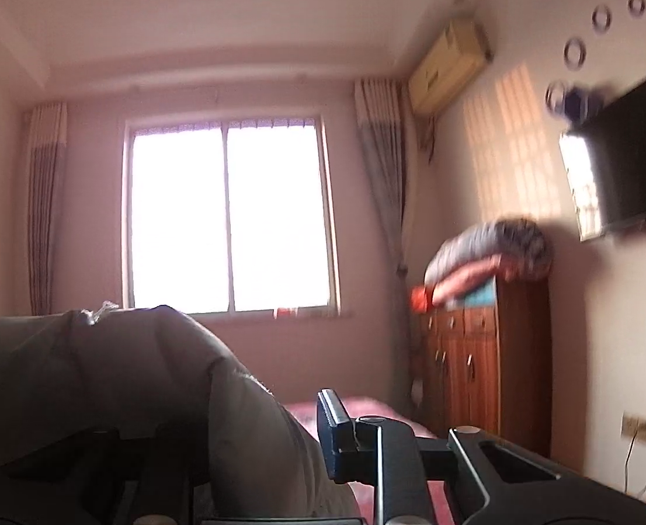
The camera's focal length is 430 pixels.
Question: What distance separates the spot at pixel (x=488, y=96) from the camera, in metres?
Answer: The camera is 2.298 metres from the spot at pixel (x=488, y=96).

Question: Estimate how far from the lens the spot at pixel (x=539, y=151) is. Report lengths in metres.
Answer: 1.949 metres.

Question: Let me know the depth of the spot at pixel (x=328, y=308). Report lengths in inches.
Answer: It's 117.7 inches away.

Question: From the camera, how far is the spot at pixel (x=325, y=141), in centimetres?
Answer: 313.2 centimetres, roughly.

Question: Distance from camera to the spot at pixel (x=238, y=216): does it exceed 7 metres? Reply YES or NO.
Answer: NO

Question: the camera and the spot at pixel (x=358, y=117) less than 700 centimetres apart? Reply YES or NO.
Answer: YES

